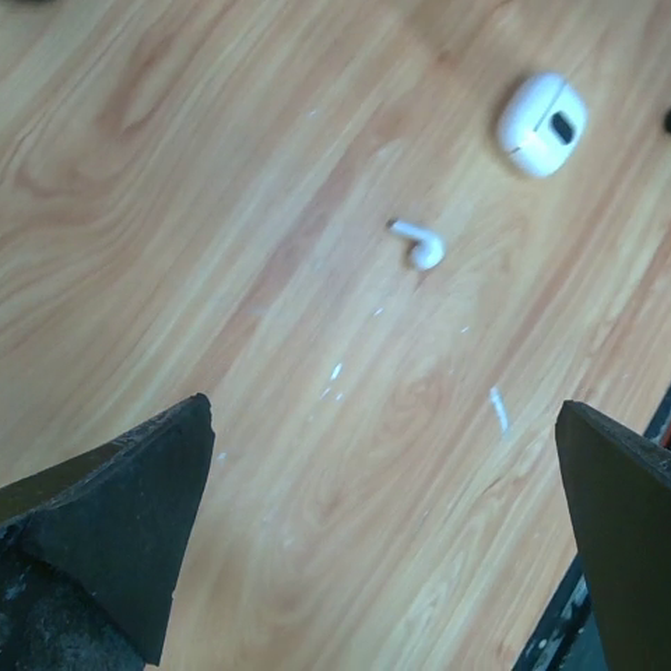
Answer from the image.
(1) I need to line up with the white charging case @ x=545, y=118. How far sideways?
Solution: I'd say 8.5cm to the right.
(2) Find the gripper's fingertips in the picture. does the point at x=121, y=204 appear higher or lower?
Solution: In the picture, the point at x=121, y=204 appears higher than the gripper's fingertips.
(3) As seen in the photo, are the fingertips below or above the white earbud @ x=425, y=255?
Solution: The fingertips appear below the white earbud @ x=425, y=255 in the photo.
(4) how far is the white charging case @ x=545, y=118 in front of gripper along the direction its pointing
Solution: About 21.7cm, forward only.
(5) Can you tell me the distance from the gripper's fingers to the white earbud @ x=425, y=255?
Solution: Around 17.8cm, I'd say.
